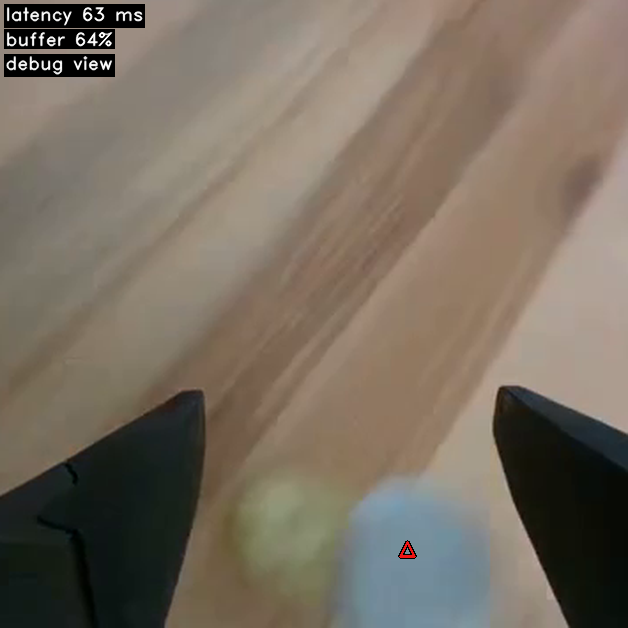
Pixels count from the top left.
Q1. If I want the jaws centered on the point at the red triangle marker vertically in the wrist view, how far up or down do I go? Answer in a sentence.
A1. That's 55 millimetres down, gripper frame.

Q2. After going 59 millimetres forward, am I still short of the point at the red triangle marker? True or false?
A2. false

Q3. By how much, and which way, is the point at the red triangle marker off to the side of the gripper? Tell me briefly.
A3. 19 millimetres to the right.

